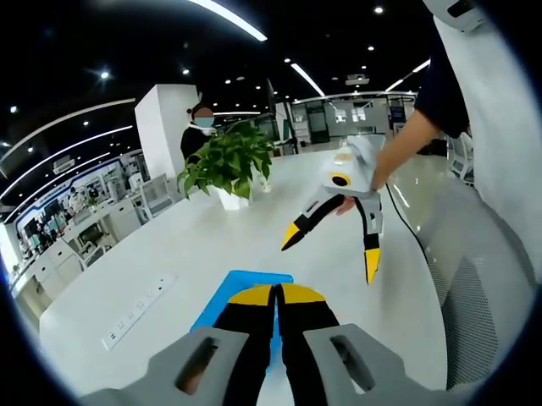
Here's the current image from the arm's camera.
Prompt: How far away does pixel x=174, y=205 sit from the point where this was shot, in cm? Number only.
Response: 101.1

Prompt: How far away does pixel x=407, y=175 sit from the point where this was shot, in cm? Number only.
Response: 286.2

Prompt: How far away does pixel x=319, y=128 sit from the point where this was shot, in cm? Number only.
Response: 555.7

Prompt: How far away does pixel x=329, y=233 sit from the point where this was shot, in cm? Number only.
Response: 44.3

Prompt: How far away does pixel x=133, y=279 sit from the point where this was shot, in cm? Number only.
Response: 37.9

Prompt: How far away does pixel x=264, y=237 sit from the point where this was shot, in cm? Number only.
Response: 49.3

